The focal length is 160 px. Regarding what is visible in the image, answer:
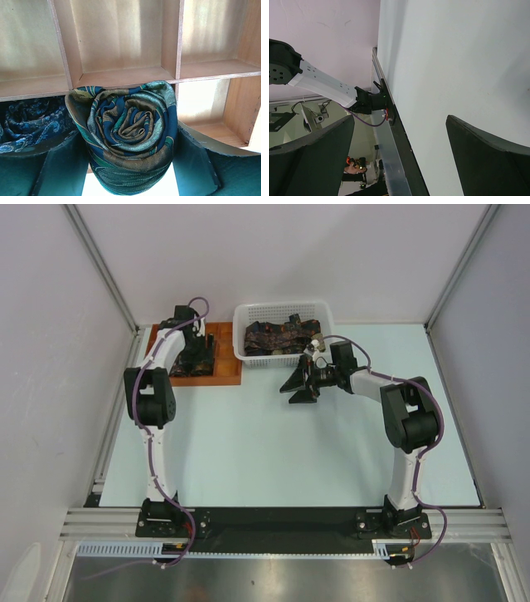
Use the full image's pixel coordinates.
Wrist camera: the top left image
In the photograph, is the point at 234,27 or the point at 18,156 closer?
the point at 18,156

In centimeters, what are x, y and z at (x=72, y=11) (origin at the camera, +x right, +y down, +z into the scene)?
(-5.1, -7.6, 13.7)

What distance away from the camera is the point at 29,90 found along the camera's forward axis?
12.9cm

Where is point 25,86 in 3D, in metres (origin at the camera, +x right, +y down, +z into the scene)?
(-0.094, -0.011, 0.139)

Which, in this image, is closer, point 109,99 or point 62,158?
point 62,158

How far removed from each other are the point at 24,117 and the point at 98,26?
10.8 centimetres

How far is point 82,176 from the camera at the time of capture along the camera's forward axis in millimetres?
116

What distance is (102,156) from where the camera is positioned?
0.093 metres

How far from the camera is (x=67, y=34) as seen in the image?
119 millimetres

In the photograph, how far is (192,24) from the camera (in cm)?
15.4

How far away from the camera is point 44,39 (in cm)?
14.5

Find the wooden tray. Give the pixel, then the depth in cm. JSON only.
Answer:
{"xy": [179, 40], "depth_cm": 11.5}

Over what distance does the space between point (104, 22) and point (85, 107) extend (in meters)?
0.081

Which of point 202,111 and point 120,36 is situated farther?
point 202,111

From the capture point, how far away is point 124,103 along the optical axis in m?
0.113

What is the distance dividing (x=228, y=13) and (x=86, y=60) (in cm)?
14.6

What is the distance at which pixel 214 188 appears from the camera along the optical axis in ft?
0.225

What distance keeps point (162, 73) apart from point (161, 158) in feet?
0.258
